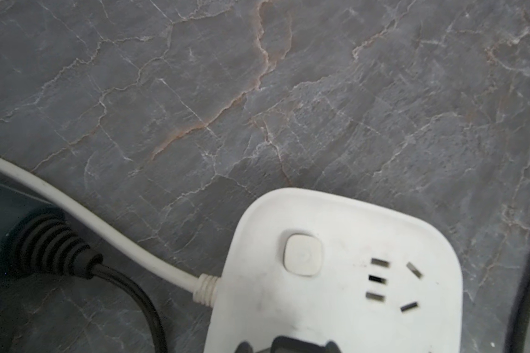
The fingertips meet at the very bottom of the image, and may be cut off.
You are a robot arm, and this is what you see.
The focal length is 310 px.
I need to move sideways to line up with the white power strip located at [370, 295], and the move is 33 millimetres to the right.
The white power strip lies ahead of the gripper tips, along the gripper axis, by 28 millimetres.
